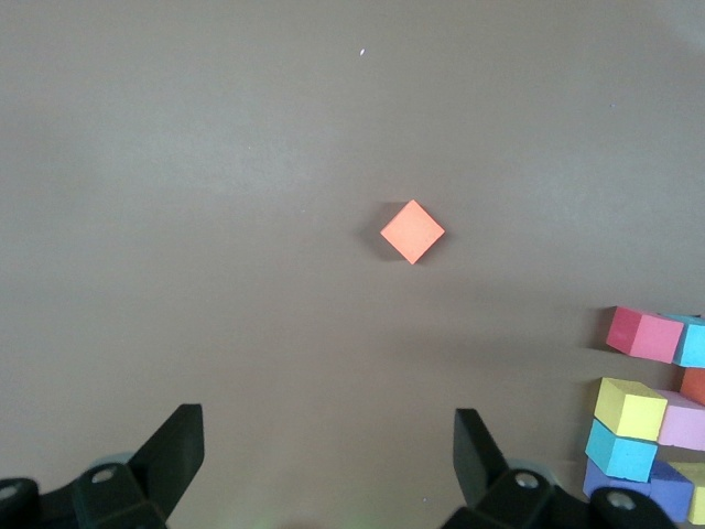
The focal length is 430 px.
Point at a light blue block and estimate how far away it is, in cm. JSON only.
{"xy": [625, 457], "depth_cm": 60.6}
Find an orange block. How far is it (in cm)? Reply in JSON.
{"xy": [412, 231], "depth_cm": 56.6}
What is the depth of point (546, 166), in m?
0.61
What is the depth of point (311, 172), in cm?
61.6
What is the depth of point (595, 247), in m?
0.62
